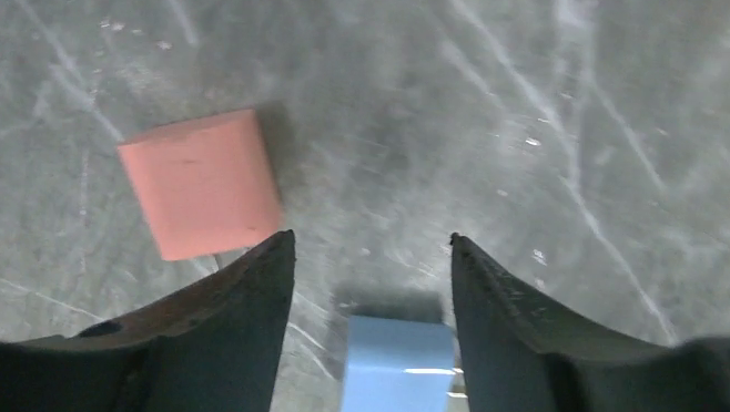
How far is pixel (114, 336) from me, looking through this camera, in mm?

approx. 75 mm

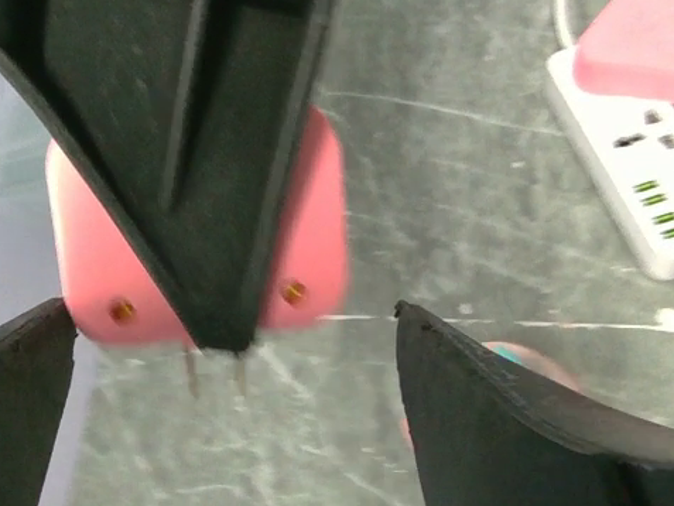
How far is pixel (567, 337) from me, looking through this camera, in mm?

approx. 411 mm

